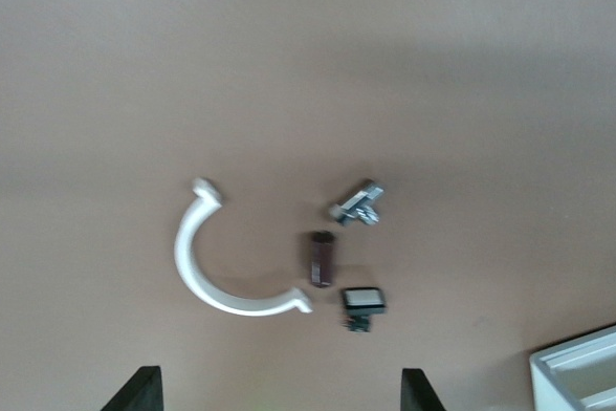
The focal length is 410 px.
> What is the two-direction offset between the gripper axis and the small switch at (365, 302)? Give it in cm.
8.0 centimetres right, then 4.6 centimetres down
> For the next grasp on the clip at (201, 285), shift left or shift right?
left
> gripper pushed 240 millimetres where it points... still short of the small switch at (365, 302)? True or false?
true
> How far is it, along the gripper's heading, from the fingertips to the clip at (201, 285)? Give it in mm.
about 306 millimetres
